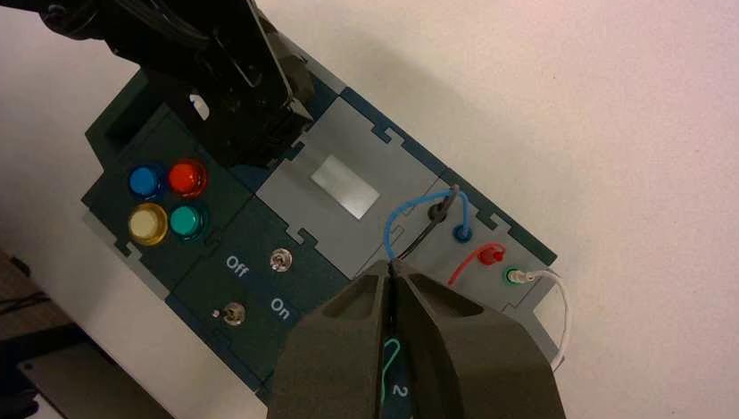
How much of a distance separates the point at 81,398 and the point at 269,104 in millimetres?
551

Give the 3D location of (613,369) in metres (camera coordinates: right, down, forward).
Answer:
(0.213, 0.140, 0.331)

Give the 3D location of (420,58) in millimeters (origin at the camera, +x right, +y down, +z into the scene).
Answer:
(51, -149, 375)

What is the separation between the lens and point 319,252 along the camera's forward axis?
0.920 ft

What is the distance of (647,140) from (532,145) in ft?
0.336

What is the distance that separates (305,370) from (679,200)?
398 millimetres

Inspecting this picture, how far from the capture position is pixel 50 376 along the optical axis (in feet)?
1.617

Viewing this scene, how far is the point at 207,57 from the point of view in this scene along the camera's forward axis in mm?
170

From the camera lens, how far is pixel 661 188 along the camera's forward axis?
343 millimetres

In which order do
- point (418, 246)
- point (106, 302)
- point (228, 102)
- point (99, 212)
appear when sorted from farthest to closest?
point (106, 302)
point (99, 212)
point (418, 246)
point (228, 102)

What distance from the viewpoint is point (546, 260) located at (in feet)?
0.867

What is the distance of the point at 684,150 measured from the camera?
13.54 inches

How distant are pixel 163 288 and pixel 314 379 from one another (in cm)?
26.7

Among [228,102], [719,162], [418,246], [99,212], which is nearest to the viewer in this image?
[228,102]

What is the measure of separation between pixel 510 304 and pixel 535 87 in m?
0.216

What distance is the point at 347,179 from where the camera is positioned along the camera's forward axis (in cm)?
28.3

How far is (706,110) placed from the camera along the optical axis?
0.346 metres

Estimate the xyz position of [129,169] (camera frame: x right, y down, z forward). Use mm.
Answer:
(-192, -32, 300)

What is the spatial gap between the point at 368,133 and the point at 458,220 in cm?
9.2

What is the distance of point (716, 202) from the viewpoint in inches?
13.28

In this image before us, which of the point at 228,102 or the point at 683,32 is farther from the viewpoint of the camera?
the point at 683,32

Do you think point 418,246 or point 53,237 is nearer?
point 418,246

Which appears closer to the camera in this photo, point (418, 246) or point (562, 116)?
point (418, 246)
